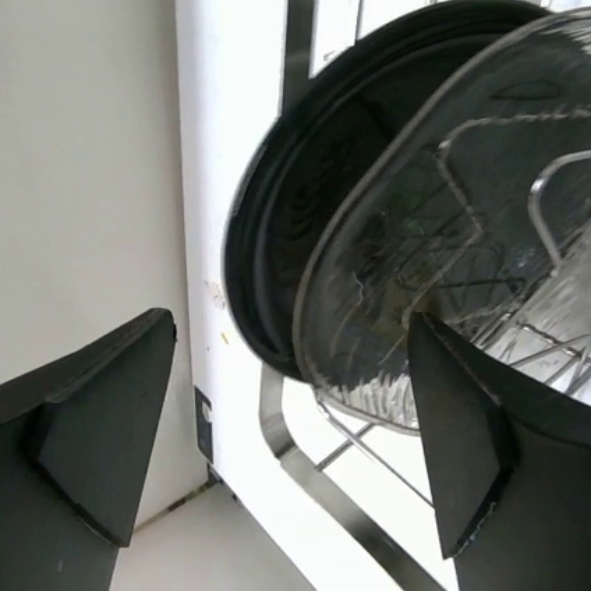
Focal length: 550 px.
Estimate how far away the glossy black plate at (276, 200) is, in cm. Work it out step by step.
Real span ≈ 11.3 cm
Opposite edges: (236, 323), (456, 0)
Span in pixels = √((456 - 236)² + (323 - 0)²) = 391 px
Distance = focal length · real span / span in pixels = 550 · 11.3 / 391 = 15.9 cm
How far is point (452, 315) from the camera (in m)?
0.207
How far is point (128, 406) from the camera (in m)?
0.116
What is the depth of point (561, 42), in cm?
14.6
